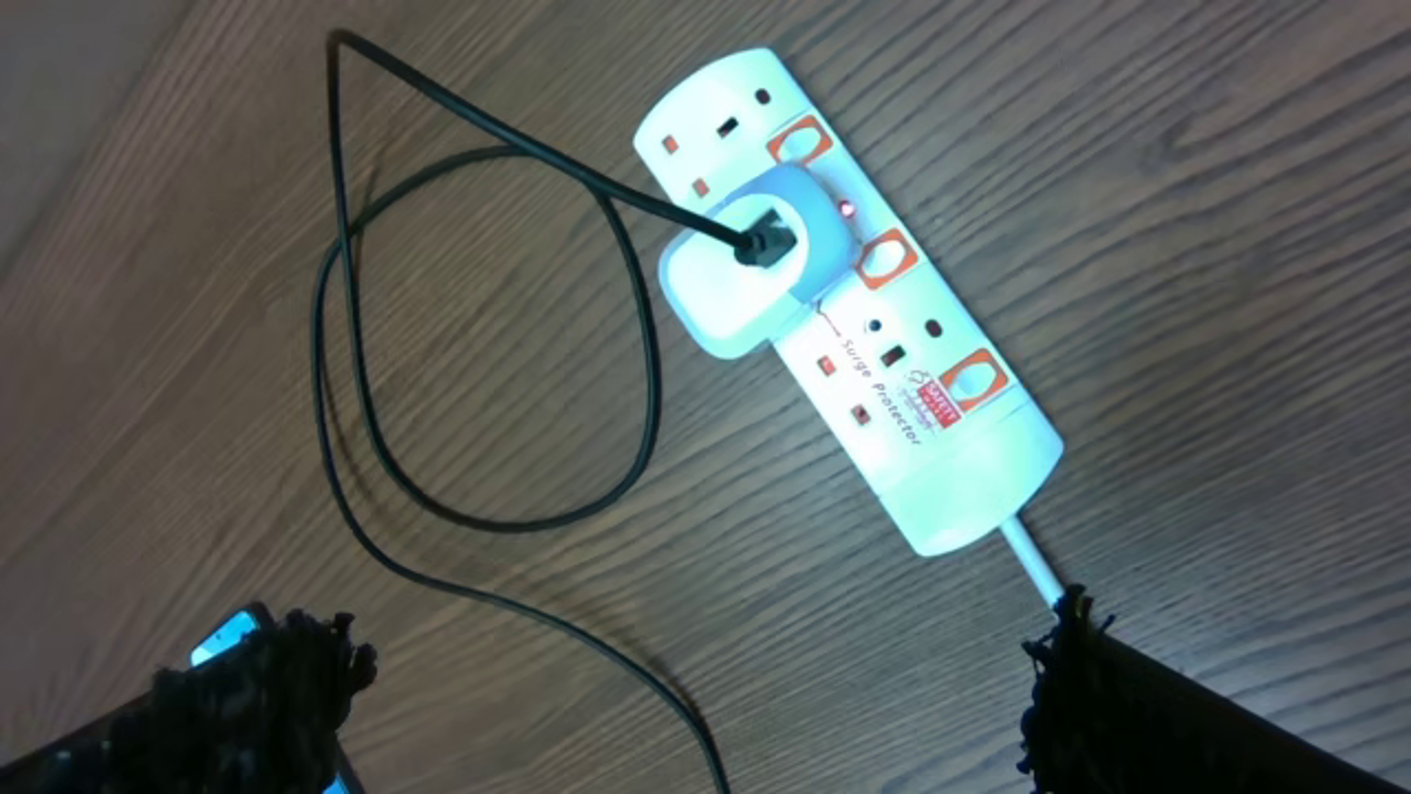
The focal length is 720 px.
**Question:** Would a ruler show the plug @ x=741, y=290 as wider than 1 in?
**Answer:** Yes.

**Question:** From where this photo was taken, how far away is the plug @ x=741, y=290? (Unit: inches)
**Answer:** 9.6 in.

